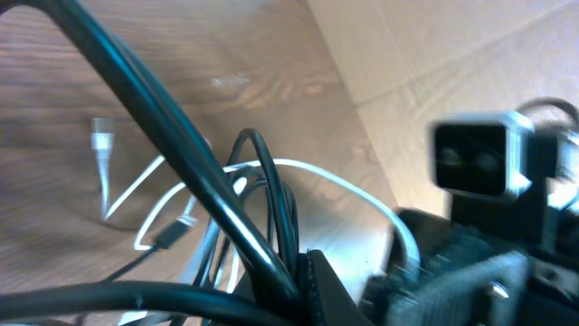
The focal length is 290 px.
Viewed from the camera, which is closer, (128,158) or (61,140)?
(61,140)

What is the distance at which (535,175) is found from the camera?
0.146m

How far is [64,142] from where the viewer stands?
0.755 feet

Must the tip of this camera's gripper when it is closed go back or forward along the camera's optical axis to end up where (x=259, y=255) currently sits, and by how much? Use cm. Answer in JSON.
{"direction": "back", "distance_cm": 3.1}

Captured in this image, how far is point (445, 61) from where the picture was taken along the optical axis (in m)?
0.736

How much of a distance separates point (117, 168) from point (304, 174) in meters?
0.309

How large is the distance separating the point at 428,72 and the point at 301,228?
57.0 centimetres

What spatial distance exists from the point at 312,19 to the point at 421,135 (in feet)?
1.471

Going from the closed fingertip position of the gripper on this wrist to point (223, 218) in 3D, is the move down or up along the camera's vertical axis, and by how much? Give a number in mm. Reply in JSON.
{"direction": "up", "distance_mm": 22}

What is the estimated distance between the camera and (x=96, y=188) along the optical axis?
0.780 feet

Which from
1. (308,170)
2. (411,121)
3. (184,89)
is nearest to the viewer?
(184,89)

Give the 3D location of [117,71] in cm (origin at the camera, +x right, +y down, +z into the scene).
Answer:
(-3.2, -1.7, 5.4)

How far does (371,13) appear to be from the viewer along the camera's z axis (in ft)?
2.558

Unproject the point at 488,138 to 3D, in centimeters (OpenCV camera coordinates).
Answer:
(9.7, -1.2, 14.3)

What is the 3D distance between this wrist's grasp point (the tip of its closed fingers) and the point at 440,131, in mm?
115

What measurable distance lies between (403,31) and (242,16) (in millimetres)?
455

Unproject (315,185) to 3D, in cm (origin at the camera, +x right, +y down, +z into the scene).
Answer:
(4.2, 3.9, 53.1)

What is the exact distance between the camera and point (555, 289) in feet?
0.440

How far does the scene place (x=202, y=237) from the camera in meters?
0.303

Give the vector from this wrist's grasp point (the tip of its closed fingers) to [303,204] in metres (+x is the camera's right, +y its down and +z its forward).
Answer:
(0.020, 0.032, 0.384)

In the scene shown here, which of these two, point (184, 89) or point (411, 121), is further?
point (411, 121)

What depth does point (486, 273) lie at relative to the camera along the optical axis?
121 mm

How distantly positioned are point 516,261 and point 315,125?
0.504 metres

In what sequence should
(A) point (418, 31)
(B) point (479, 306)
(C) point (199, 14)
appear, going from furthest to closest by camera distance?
(A) point (418, 31) → (C) point (199, 14) → (B) point (479, 306)

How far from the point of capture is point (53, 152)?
222 mm

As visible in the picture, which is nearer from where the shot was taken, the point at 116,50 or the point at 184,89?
the point at 116,50

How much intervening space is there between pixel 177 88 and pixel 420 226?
0.301 meters
